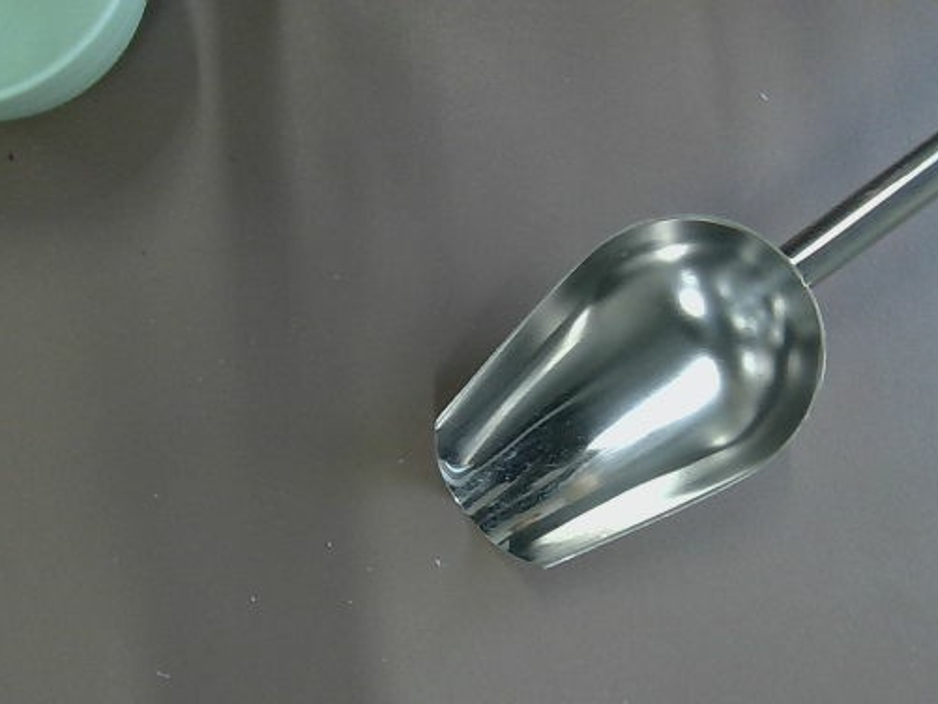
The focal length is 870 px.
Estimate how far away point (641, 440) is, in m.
0.32
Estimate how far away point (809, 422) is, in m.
0.34
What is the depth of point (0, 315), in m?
0.34
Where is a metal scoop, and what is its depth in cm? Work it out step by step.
Location: (630, 396)
Edges: (662, 219), (821, 378)
Size in pixels = √((821 - 662)² + (378 - 219)²) = 225 px
True size ≈ 7.8 cm
Depth = focal length × true size / size in pixels = 870 × 7.8 / 225 = 30.2 cm
